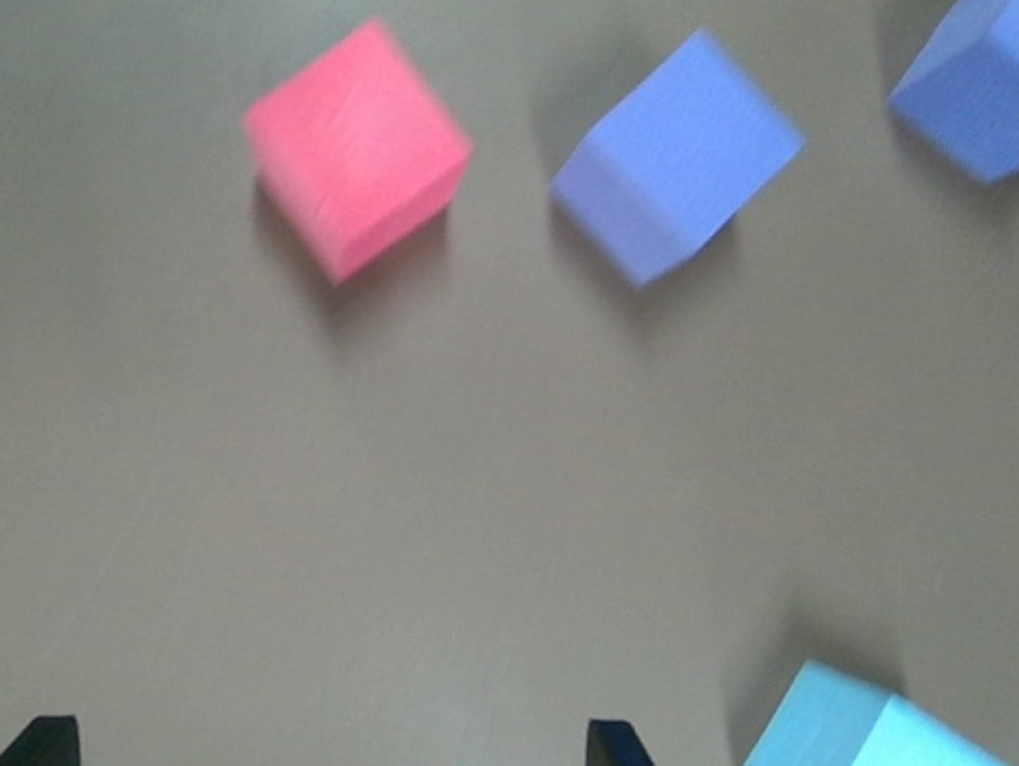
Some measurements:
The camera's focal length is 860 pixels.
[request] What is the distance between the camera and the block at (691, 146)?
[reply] 32 cm, roughly.
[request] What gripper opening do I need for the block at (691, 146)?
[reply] I'd estimate 6 cm.
